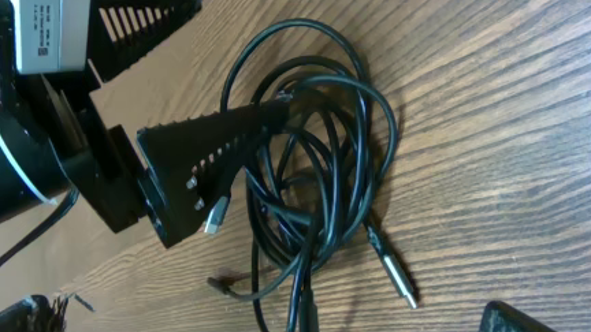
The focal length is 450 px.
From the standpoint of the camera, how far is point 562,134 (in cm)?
17.7

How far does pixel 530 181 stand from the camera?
186 mm

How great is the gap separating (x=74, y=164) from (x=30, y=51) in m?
0.046

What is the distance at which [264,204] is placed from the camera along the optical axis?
0.908 feet

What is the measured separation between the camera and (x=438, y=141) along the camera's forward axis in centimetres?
21.8

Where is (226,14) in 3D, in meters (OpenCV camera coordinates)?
(-0.058, -0.127, 0.365)

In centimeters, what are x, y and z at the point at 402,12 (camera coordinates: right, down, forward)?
(5.6, -8.0, 23.3)

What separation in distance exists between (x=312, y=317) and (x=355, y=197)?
7.3 centimetres

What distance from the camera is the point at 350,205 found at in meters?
0.240

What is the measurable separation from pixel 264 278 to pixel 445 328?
0.465ft

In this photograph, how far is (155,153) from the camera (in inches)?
7.11

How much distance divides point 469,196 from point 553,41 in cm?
7.2

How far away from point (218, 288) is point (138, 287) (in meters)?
0.190

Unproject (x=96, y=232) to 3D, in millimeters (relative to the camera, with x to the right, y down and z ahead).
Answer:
(-288, 97, 630)

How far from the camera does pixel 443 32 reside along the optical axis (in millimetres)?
216

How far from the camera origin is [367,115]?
0.244 m

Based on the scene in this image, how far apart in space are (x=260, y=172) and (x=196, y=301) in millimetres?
180

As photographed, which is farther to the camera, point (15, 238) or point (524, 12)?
point (15, 238)

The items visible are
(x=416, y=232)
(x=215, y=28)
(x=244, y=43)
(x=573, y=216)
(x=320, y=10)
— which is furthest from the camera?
(x=215, y=28)

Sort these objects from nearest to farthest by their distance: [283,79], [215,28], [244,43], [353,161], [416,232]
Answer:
[416,232], [353,161], [283,79], [244,43], [215,28]

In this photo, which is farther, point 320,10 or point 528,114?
point 320,10

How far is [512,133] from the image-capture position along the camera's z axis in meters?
0.191

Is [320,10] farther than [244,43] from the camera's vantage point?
No
